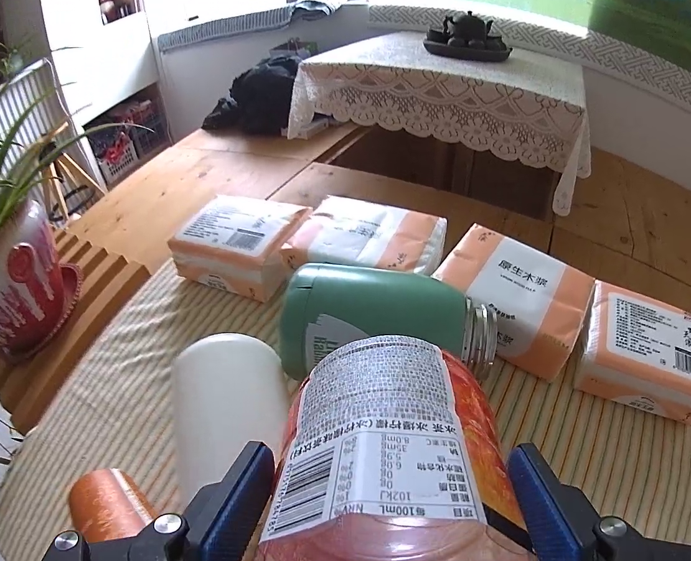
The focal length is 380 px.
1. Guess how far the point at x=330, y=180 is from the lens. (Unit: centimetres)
104.3
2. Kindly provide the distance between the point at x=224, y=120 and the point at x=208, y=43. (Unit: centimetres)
84.7
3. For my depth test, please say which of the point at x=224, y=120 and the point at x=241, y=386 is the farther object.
point at x=224, y=120
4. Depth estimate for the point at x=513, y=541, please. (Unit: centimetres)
6.8
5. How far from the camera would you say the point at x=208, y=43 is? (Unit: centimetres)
177.4
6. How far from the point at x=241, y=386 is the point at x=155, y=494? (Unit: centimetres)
11.9
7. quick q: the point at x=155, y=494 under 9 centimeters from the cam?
no
